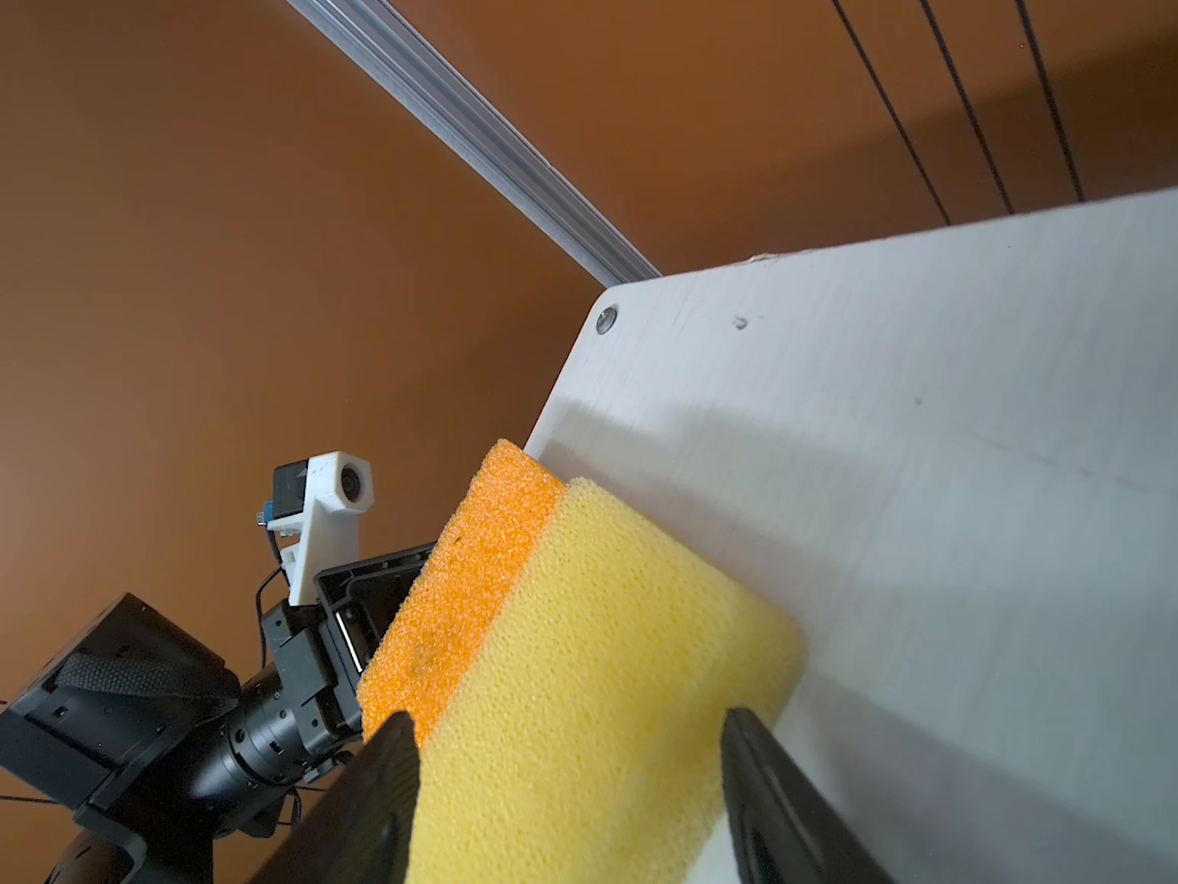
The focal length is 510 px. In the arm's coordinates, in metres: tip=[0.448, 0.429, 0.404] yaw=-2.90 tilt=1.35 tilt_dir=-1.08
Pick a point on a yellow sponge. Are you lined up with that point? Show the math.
Yellow sponge: pixel (572, 779)
Spot straight below the gripper: (630, 756)
Offset right in the picture ≈ -0.014 m
Offset up in the picture ≈ -0.002 m
Picture right, in the arm's axes = (cos(yaw), sin(yaw)) = (cos(-2.90), sin(-2.90)) = (-0.971, -0.239)
Picture up, in the arm's axes = (-sin(yaw), cos(yaw)) = (0.239, -0.971)
Move = offset right · picture right + offset up · picture up = -0.014 · (-0.971, -0.239) + (-0.002) · (0.239, -0.971) = (0.013, 0.005) m
Target = tip + move = (0.448, 0.429) + (0.013, 0.005) = (0.461, 0.434) m
Distance to move = √(0.013² + 0.005²) = 0.014 m
Lined up (within 0.02 m)? 0.014 < 0.02, so yes
